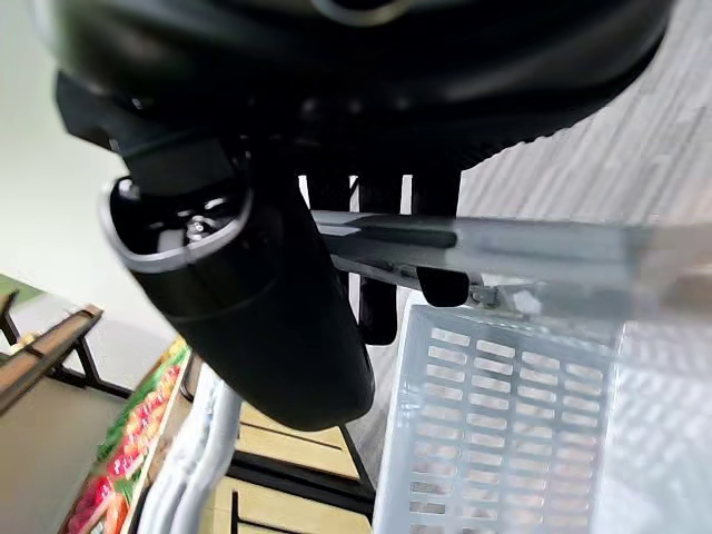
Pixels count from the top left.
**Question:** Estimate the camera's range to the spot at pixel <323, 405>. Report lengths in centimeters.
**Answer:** Estimated at 9.2 cm.

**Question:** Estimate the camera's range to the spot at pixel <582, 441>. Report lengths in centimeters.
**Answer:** Estimated at 26.1 cm.

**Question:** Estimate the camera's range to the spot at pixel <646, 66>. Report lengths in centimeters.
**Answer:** Estimated at 6.1 cm.

